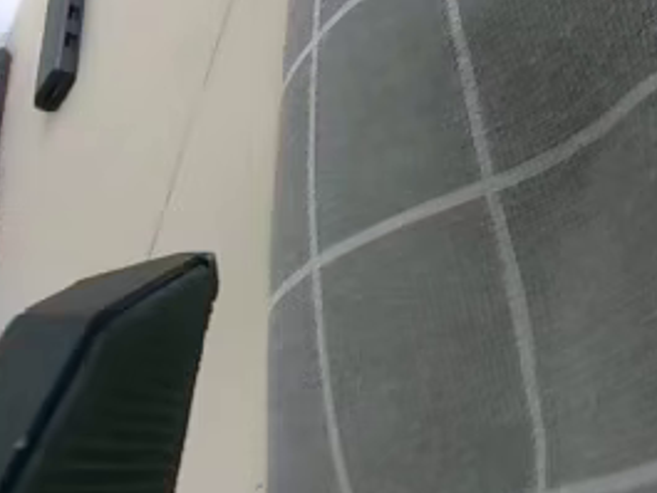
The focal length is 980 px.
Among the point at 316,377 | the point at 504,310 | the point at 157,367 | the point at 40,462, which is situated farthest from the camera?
the point at 316,377

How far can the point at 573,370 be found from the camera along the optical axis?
3.85 inches

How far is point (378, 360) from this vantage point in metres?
0.13

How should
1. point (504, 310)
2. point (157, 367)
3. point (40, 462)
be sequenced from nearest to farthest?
point (40, 462) < point (157, 367) < point (504, 310)

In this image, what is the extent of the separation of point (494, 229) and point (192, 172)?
17.4 cm

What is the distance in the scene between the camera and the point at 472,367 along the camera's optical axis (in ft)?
0.38

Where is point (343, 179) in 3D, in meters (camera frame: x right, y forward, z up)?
(0.002, 0.144, 0.010)

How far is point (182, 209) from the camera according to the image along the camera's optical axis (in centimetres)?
27.6

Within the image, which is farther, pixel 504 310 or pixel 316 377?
pixel 316 377

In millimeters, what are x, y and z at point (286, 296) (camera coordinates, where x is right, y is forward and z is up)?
(-6, 156, -8)

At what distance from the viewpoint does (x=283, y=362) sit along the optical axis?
154 mm

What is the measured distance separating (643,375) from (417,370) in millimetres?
43

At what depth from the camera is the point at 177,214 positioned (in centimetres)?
27.8

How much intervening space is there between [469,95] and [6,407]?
0.07 meters

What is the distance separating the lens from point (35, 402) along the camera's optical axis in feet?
0.23

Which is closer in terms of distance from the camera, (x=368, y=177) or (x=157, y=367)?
(x=157, y=367)

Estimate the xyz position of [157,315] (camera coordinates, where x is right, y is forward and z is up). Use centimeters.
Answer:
(-1.4, 8.7, -0.6)

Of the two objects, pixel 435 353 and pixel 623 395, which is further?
pixel 435 353

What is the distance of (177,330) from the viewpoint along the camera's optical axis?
0.09 m

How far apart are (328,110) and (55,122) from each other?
32.1 centimetres

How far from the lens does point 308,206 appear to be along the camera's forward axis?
15.1 cm

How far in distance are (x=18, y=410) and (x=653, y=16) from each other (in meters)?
0.07
